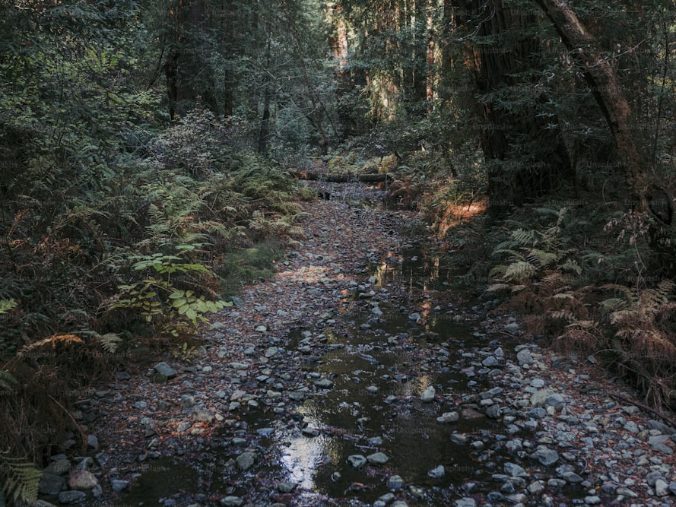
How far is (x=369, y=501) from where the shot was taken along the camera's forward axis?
365 centimetres

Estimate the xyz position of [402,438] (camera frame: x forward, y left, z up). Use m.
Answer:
(4.47, -0.62, -1.77)

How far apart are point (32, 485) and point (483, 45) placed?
9647 mm

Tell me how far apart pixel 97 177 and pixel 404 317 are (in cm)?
524

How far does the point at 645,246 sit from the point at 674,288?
0.91m

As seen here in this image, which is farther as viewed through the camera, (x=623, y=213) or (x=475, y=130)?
(x=475, y=130)

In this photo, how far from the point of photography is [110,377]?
5218mm

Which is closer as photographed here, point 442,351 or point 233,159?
point 442,351

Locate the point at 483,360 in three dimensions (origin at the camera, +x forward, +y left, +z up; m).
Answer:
(5.99, -1.87, -1.38)

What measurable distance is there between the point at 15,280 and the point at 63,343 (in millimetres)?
837

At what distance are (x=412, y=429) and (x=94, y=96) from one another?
7.31 meters

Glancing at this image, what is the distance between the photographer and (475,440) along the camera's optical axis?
4426 millimetres

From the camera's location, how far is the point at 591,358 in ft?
18.3

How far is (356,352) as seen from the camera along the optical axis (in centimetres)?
632

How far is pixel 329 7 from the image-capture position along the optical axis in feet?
73.3

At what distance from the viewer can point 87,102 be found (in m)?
7.19

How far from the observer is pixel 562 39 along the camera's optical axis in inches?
231

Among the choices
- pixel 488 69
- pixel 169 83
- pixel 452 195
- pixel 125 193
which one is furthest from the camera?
pixel 169 83

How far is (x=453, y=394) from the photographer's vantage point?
526cm

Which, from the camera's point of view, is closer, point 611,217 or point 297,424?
point 297,424

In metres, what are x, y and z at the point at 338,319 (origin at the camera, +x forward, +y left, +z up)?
(7.45, 0.00, -1.05)

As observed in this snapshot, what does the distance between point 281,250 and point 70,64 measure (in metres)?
5.29

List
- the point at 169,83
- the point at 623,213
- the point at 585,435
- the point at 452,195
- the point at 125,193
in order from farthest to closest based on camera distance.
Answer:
the point at 169,83, the point at 452,195, the point at 125,193, the point at 623,213, the point at 585,435
